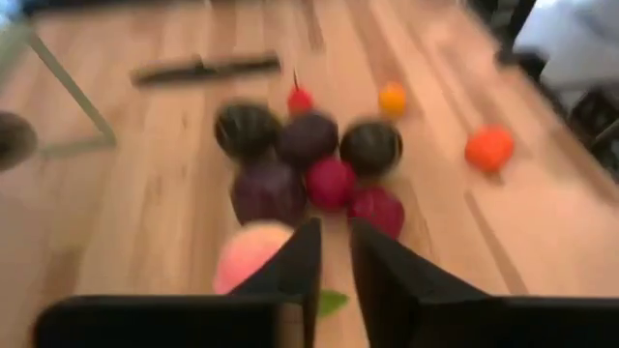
<question>Which is nearer in depth, pixel (237, 227) or pixel (251, 64)?</question>
<answer>pixel (237, 227)</answer>
<question>How far does the camera sit from pixel (532, 184)? I need it in centimetres. Digits only.</question>
<answer>30.1</answer>
<question>How do pixel (488, 244) and pixel (180, 29) compare, which is closer to the camera?</question>
<answer>pixel (488, 244)</answer>
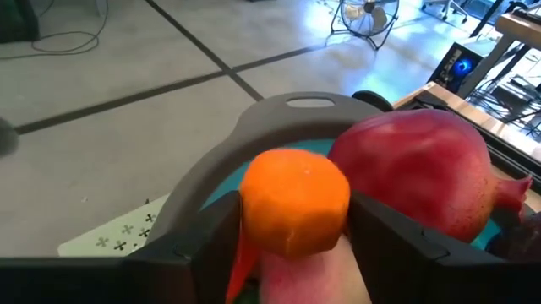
<question>Which is nearer in depth, pixel (321, 179) or pixel (137, 67)?</question>
<answer>pixel (321, 179)</answer>
<question>How far does the camera sit from pixel (299, 35)? I need it in centimetres. Digits only.</question>
<answer>298.6</answer>
<question>How do pixel (76, 196) and pixel (470, 20) compare, which is closer to the camera?</question>
<answer>pixel (76, 196)</answer>
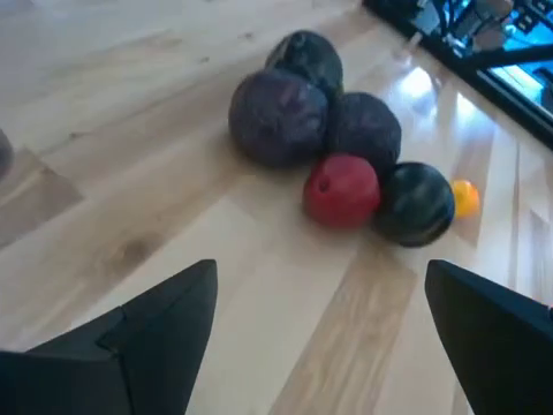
<question>Which is nearer in depth, pixel (486, 90) or pixel (114, 183)?</question>
<answer>pixel (114, 183)</answer>
<question>How far does the camera sit from pixel (227, 76)? I need it in centimetres. Digits only.</question>
<answer>30.7</answer>
<question>How do pixel (241, 383) and pixel (548, 359) compare, which is closer to the camera?</question>
<answer>pixel (548, 359)</answer>
